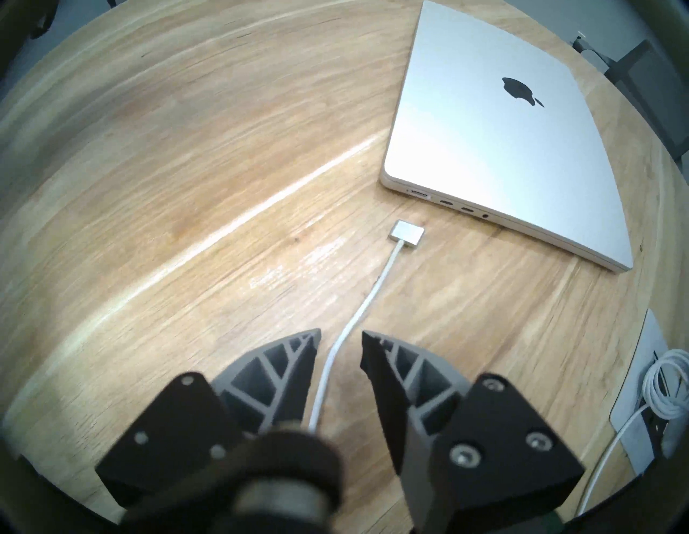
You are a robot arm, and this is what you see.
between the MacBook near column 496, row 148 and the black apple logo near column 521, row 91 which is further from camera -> black apple logo
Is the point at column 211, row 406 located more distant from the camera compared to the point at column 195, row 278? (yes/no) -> No.
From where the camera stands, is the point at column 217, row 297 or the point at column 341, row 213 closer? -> point at column 217, row 297
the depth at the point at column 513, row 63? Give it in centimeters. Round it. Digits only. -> 23
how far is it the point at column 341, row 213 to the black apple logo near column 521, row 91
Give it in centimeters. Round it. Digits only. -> 22
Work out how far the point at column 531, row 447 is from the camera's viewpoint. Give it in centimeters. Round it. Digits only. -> 5
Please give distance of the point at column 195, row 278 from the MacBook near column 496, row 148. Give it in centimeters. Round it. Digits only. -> 22
